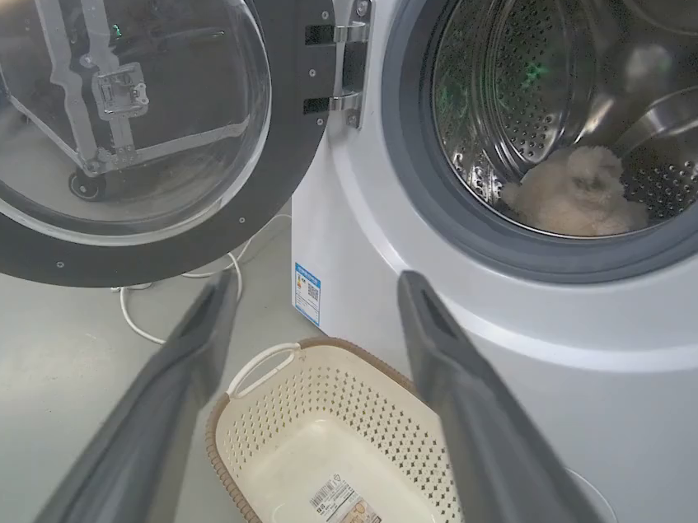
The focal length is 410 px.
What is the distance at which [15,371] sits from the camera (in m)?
0.634

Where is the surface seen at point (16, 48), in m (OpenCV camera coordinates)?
(-0.251, -0.162, 0.271)

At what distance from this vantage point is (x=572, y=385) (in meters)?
0.413

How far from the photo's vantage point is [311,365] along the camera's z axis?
0.565m

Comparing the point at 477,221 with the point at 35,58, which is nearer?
the point at 35,58

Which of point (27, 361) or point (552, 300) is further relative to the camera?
point (27, 361)

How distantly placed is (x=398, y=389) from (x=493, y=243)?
0.219 meters

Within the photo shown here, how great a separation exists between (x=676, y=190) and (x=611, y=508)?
43.7 centimetres

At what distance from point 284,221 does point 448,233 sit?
0.685 meters

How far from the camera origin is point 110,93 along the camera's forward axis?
307 millimetres

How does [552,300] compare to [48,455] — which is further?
[48,455]

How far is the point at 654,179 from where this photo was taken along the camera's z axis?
620 millimetres

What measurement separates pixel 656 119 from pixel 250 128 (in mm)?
585

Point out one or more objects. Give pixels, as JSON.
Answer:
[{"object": "white cable", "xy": [125, 312]}]

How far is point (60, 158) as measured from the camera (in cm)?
31.2

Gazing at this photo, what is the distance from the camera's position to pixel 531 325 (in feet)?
1.444

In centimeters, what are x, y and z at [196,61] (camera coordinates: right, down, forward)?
(-12.7, -16.7, 32.1)

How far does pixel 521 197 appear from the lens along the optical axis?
0.647 metres
